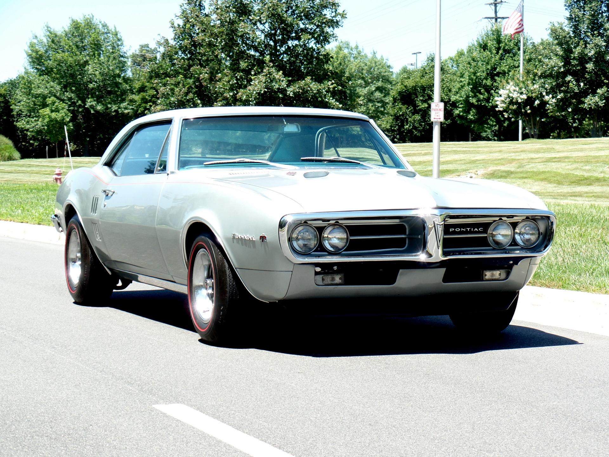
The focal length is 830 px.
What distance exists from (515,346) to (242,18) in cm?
4331

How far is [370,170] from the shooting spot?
618 cm

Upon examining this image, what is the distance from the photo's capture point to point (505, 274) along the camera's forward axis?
5480 mm

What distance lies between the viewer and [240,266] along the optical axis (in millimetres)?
5227

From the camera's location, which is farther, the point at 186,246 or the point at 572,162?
the point at 572,162

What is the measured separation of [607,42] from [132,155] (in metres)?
44.9

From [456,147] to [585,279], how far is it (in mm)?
38708

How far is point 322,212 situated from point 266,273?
0.51 m

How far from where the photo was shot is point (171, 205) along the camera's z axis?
602cm

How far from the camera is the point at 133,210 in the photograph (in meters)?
6.62

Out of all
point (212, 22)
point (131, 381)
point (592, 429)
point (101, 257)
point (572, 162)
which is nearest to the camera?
point (592, 429)

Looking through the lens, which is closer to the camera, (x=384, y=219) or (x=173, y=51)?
(x=384, y=219)

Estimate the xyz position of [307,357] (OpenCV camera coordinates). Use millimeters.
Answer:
(19, 835, 5379)

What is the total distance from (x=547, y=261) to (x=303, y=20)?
131ft

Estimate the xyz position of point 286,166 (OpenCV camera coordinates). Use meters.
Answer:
(-0.14, -0.46, 6.21)

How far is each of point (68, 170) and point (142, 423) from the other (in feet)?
167

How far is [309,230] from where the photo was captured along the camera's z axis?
496 cm

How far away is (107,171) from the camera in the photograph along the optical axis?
7492 mm

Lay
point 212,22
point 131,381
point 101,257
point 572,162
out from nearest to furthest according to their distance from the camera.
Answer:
point 131,381
point 101,257
point 572,162
point 212,22

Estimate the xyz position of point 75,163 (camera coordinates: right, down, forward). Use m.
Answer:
(-16.30, -4.64, 59.25)

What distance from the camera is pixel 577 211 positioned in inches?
623

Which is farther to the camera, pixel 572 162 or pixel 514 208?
pixel 572 162

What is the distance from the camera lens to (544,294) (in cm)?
701
